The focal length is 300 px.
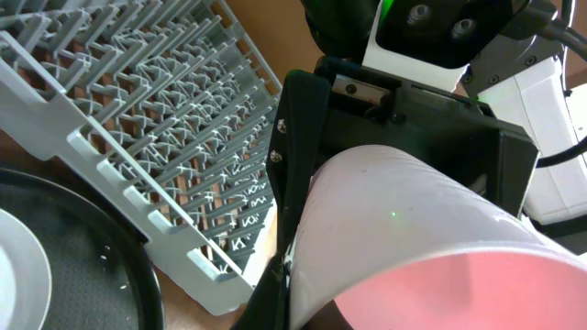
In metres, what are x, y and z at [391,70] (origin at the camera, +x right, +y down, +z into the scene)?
(0.052, -0.051, 0.157)

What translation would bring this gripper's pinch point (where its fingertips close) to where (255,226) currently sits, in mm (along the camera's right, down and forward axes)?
(-71, 80, 458)

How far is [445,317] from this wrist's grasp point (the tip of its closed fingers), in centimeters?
5.3

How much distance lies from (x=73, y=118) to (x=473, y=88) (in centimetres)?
37.9

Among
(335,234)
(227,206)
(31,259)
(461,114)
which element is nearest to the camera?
(335,234)

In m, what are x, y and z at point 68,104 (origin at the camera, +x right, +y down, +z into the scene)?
(-0.225, -0.061, 0.294)

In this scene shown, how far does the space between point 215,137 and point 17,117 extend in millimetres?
305

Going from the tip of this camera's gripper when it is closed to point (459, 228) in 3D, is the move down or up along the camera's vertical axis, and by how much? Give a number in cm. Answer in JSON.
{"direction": "up", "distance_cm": 2.2}

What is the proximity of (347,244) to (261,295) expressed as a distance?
24 millimetres

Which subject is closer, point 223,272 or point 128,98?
point 223,272

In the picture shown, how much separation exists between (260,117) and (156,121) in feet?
0.70

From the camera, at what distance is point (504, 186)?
0.423 feet

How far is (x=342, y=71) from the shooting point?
0.520 feet

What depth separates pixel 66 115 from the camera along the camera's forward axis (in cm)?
30.0

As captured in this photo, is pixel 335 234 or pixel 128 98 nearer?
pixel 335 234

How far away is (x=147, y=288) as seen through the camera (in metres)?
0.37

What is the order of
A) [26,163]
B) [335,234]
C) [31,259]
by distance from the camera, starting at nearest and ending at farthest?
[335,234] < [31,259] < [26,163]

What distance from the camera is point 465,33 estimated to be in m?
0.13

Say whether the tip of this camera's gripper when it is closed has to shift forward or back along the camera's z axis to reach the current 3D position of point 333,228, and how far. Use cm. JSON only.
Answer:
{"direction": "back", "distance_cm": 2.5}

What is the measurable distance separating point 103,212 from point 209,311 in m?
0.21

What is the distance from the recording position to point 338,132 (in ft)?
0.49

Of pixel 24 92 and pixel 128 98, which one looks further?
pixel 128 98

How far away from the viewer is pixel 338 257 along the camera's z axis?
0.06 metres

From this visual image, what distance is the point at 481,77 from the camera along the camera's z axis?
23.9 cm

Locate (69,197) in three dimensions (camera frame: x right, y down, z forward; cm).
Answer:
(-25.8, 3.7, 33.9)

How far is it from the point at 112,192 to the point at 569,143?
1.508 feet

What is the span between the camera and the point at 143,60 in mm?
496
